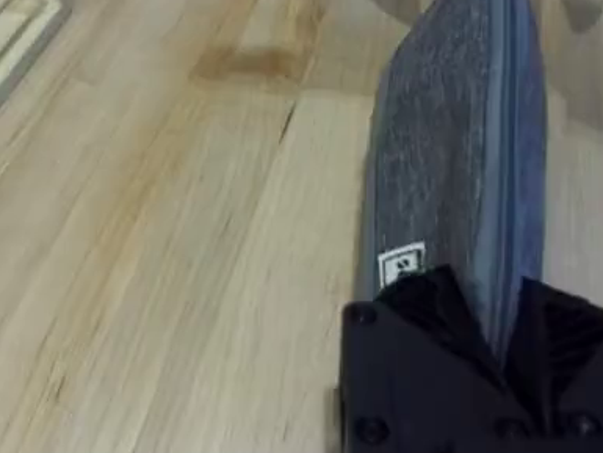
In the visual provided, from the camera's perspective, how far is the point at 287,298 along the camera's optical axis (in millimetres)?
264

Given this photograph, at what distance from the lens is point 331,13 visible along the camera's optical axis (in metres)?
0.370

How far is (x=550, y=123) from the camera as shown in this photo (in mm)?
310

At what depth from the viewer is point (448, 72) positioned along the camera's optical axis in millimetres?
222

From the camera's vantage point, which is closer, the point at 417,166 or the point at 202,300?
the point at 417,166

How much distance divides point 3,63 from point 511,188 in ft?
0.986

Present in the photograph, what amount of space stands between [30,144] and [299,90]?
5.97 inches

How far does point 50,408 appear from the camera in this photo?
0.242 meters

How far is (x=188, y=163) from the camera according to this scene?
309 mm

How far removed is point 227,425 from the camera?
235mm

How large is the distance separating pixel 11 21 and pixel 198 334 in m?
0.240

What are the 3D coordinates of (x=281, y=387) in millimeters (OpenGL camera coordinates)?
(-8, -69, -242)

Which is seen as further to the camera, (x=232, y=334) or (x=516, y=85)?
(x=232, y=334)

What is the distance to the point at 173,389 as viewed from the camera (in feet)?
0.801

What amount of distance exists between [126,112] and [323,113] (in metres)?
0.112

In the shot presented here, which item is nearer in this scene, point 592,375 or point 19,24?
point 592,375

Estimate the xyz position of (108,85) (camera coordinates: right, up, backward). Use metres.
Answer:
(-0.113, 0.083, -0.343)

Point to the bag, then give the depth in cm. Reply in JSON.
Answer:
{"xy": [461, 138], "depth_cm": 20.4}
